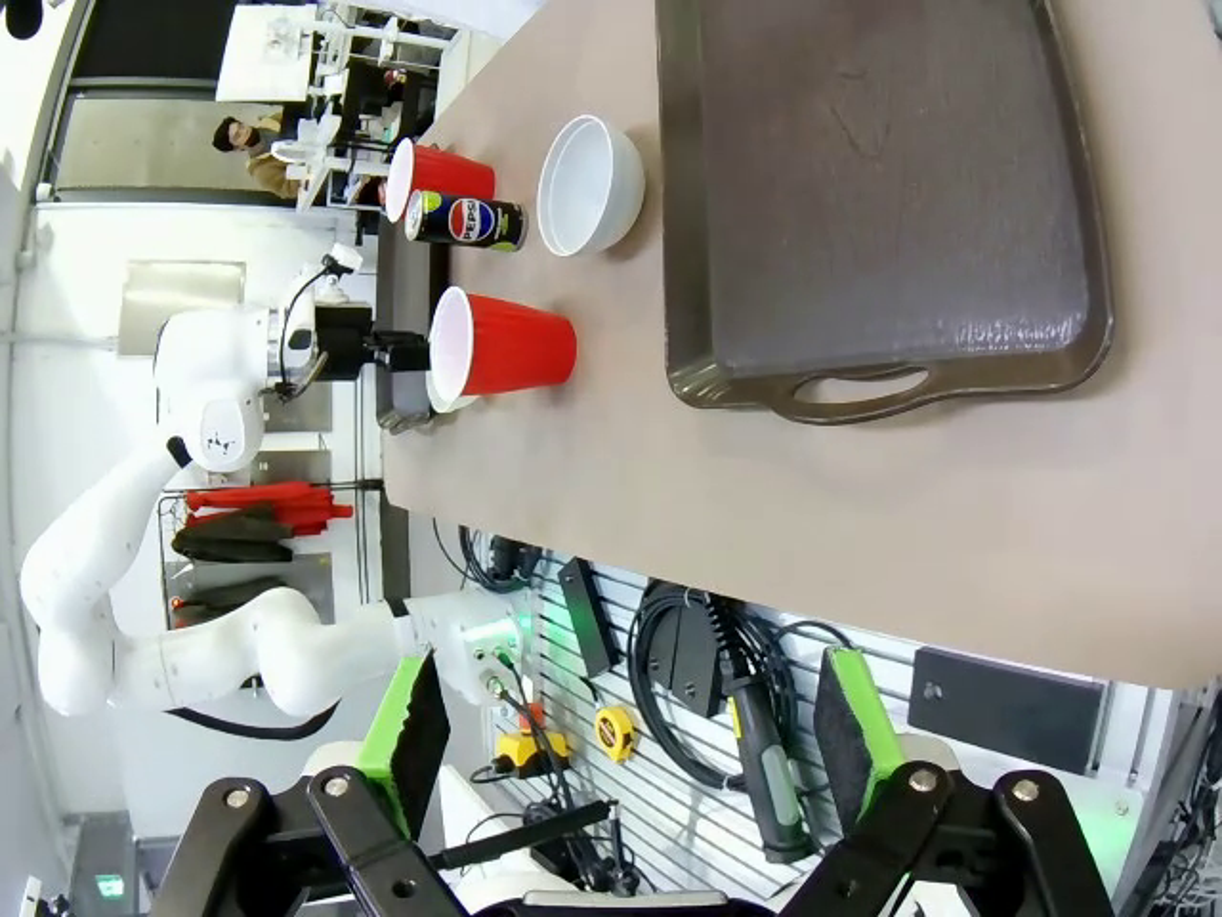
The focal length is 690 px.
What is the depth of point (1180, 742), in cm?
32.2
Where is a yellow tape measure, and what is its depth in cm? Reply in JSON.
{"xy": [613, 725], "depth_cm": 80.7}
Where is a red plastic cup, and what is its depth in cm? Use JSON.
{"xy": [489, 344], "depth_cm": 54.4}
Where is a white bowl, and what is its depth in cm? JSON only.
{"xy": [579, 153], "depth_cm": 53.2}
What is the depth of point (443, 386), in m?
0.591
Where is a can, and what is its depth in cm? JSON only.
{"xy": [440, 218], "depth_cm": 62.5}
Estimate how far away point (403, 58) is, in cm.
249.6
